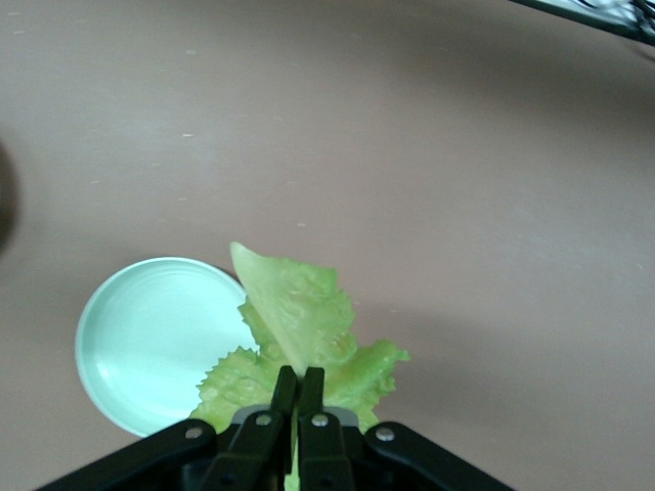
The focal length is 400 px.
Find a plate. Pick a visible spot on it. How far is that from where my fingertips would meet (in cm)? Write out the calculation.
Where the fingertips would meet: at (304, 391), depth ≈ 16.4 cm
Plate: at (158, 324), depth ≈ 43.2 cm
Forward = object depth - fingertip depth = 43.2 - 16.4 = 26.8 cm
Right of the fingertips ≈ -17.8 cm
Down from the fingertips ≈ 2.5 cm
Straight-line distance = sqrt(forward^2 + right^2 + down^2) = sqrt(26.8^2 + (-17.8)^2 + 2.5^2) = 32.3 cm
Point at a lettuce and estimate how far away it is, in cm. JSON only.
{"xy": [299, 316], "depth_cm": 16.6}
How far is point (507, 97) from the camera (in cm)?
43.5
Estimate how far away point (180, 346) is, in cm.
43.4
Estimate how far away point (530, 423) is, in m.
0.457
